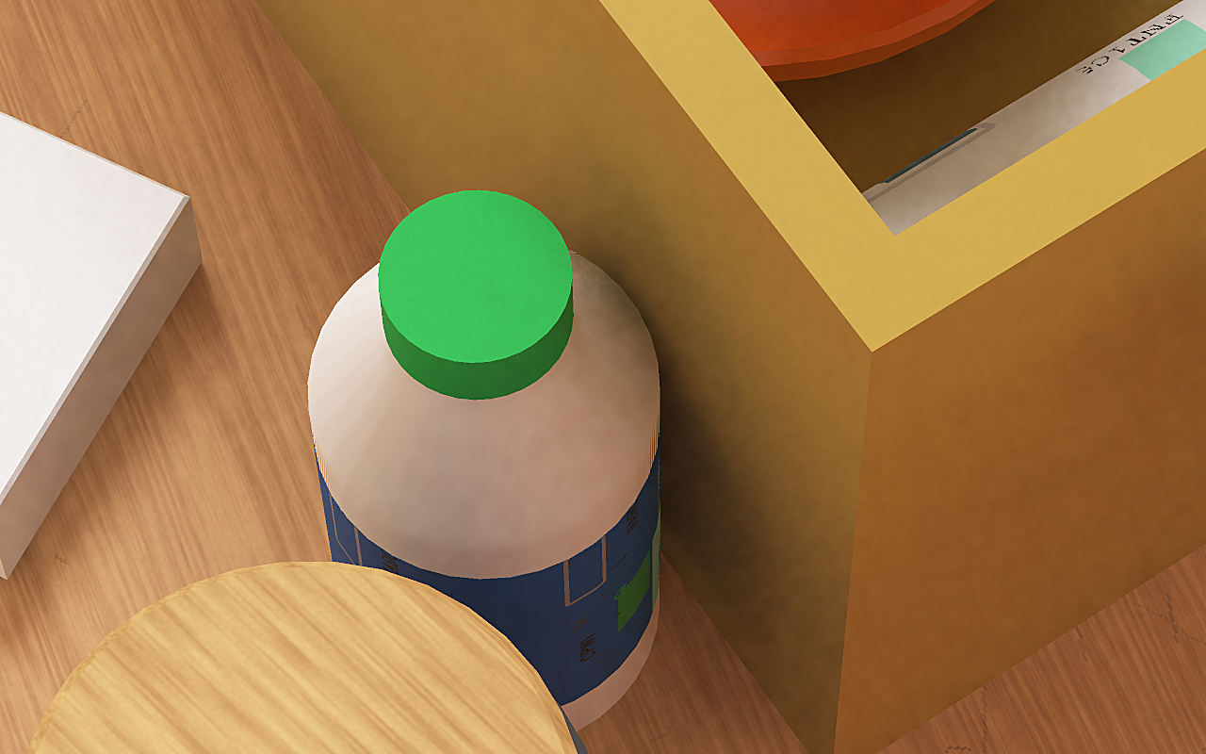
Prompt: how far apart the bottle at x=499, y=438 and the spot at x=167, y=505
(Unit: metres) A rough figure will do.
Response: 0.13

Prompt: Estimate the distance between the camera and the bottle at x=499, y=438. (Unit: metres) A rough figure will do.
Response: 0.71

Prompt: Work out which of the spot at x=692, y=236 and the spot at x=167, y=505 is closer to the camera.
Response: spot at x=692, y=236

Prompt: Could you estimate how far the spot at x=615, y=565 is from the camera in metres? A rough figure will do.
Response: 0.75

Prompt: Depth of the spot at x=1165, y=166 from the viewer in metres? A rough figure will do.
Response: 0.66

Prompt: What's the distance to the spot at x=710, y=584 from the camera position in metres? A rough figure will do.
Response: 0.80

